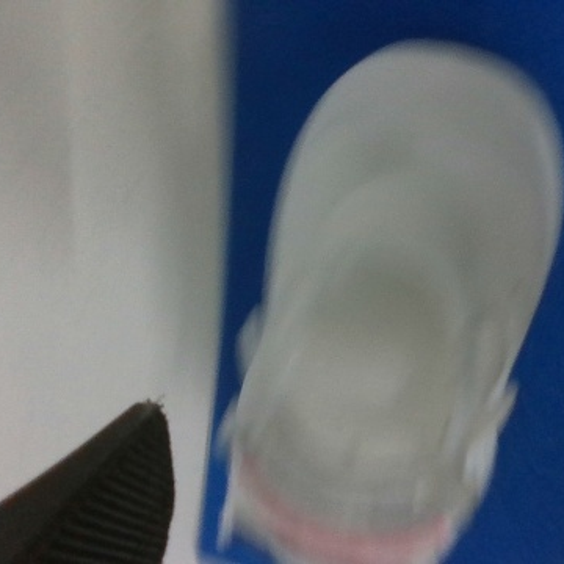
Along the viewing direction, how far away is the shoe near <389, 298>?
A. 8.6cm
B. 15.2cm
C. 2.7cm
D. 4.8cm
B
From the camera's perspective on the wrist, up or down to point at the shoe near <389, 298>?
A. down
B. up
B
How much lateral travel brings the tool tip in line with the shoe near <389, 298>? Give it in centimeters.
0.4cm right
